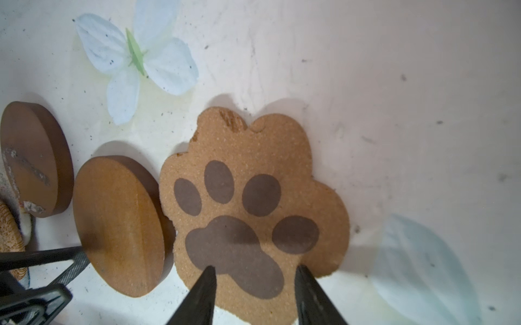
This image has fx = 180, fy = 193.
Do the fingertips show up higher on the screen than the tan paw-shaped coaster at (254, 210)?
no

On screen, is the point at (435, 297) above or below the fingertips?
below

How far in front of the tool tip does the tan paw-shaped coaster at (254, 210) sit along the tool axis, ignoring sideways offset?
2.0 centimeters

